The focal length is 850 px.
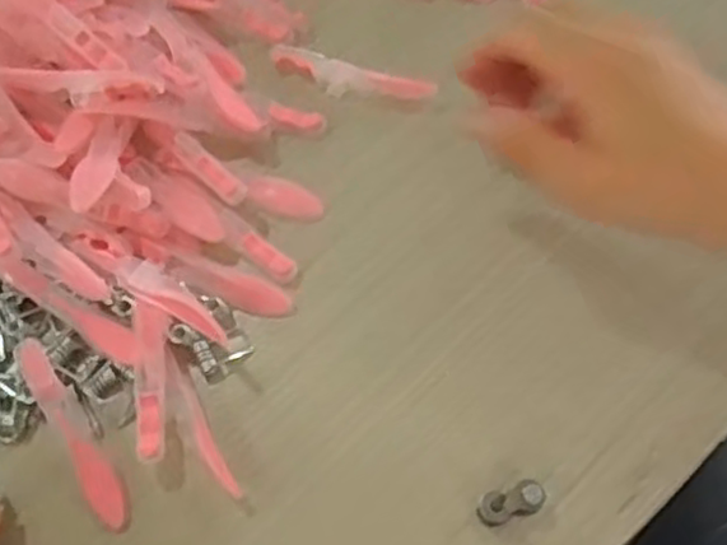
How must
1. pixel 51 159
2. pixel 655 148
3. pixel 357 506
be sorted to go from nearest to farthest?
pixel 655 148 < pixel 357 506 < pixel 51 159

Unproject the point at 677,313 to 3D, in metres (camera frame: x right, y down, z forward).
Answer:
(0.125, 0.016, 0.338)

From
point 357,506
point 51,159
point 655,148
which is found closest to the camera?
point 655,148

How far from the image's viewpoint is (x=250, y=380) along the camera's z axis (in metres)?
0.344

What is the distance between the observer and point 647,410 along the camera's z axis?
0.327m

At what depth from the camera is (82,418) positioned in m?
0.333

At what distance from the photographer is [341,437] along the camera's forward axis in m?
0.334

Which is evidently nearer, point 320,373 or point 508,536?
point 508,536

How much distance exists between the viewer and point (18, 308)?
353 millimetres

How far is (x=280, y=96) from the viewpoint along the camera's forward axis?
40.1cm

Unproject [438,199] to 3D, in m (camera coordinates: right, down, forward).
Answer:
(0.032, -0.032, 0.368)

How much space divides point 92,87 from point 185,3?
0.071 m

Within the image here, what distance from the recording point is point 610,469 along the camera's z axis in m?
0.319

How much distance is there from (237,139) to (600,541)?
223 mm

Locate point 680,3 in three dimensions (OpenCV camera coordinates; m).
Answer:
(0.151, -0.128, 0.406)

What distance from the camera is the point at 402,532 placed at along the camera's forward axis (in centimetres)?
31.7

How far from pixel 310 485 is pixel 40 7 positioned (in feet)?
0.775

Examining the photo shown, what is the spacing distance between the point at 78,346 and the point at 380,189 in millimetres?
143

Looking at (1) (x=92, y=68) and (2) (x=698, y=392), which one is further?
(1) (x=92, y=68)

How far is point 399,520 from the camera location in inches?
12.55

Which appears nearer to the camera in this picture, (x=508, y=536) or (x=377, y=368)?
(x=508, y=536)

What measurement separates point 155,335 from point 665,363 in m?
0.201

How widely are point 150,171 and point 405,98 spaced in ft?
0.388
